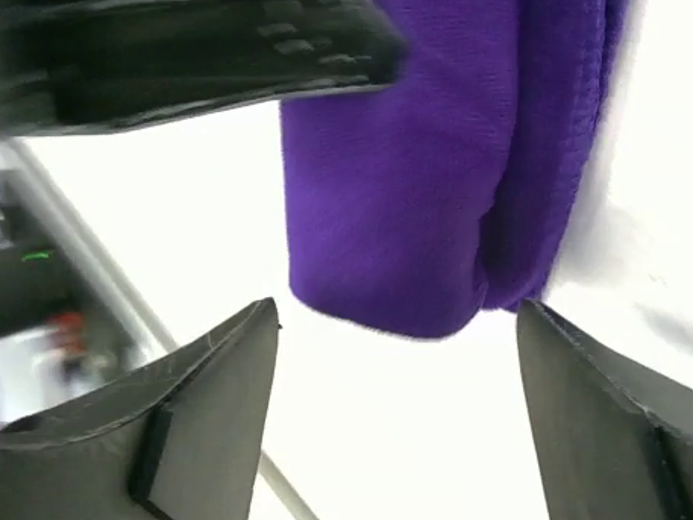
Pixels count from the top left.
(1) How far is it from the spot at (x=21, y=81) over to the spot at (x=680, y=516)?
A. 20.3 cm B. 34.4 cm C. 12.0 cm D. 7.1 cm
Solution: C
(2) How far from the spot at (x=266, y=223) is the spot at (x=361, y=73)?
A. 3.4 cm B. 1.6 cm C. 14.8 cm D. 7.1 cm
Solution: C
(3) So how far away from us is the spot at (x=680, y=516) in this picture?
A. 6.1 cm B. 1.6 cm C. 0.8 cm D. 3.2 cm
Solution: A
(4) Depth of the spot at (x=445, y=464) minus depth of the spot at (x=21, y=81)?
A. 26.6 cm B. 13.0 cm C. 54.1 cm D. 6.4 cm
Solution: B
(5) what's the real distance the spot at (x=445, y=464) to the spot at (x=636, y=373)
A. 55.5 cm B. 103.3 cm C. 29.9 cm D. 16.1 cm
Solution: D
